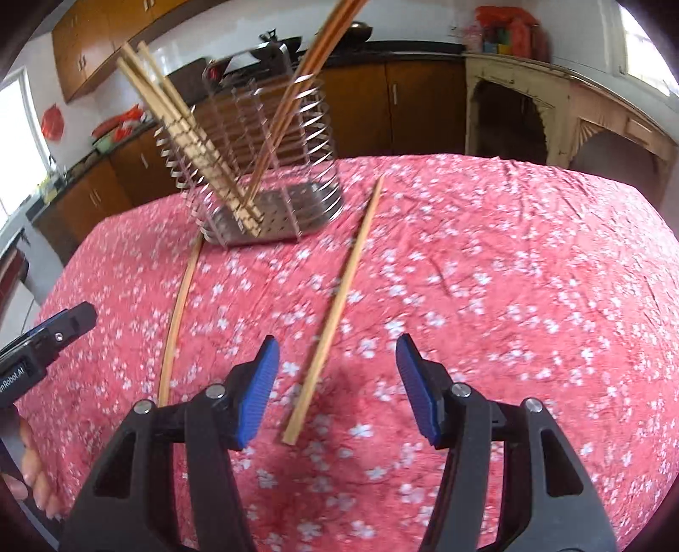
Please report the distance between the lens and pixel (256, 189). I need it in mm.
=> 223 mm
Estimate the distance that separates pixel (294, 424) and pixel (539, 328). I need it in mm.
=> 162 mm
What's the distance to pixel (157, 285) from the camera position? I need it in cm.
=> 21.6 cm
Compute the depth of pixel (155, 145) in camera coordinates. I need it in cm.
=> 116.4 cm
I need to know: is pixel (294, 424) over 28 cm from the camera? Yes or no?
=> no
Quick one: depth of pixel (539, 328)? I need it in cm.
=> 13.3 cm
